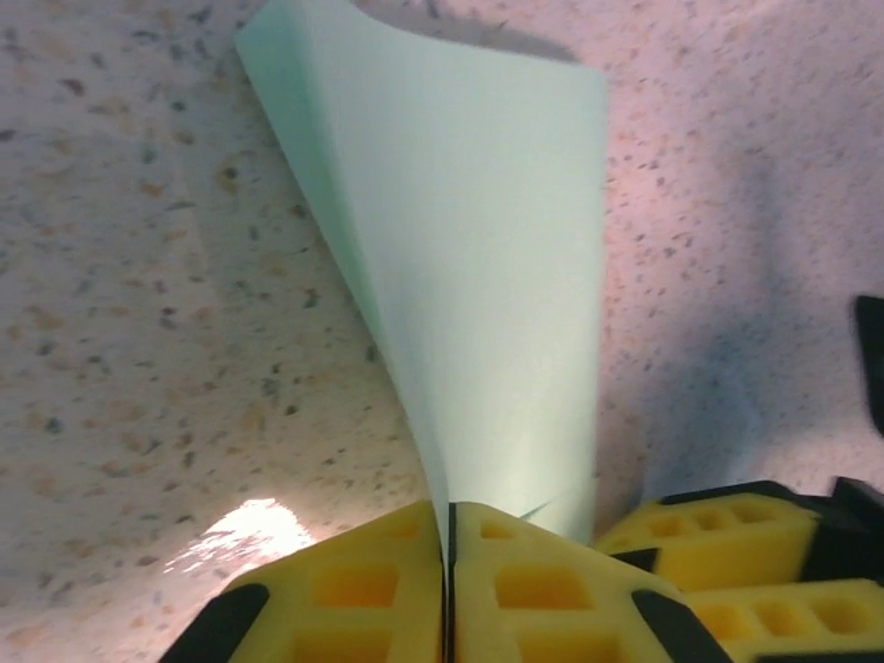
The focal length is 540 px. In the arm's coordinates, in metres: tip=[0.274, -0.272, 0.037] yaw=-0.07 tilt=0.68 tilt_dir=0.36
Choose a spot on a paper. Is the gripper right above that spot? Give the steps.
Paper: pixel (470, 276)
Spot straight below the gripper: (373, 468)
Error right in the picture ≈ 0.024 m
Error up in the picture ≈ 0.040 m
Picture right, in the arm's axes = (cos(yaw), sin(yaw)) = (cos(-0.07), sin(-0.07)) = (0.998, -0.070)
Picture up, in the arm's axes = (-sin(yaw), cos(yaw)) = (0.070, 0.998)
Move = error right * picture right + error up * picture up = 0.024 * (0.998, -0.070) + 0.040 * (0.070, 0.998) = (0.027, 0.038) m
Goal = tip + move = (0.274, -0.272) + (0.027, 0.038) = (0.301, -0.234) m
Length of the move = sqrt(0.027^2 + 0.038^2) = 0.047 m
Lined up (within 0.02 m)? 0.047 >= 0.02, so no
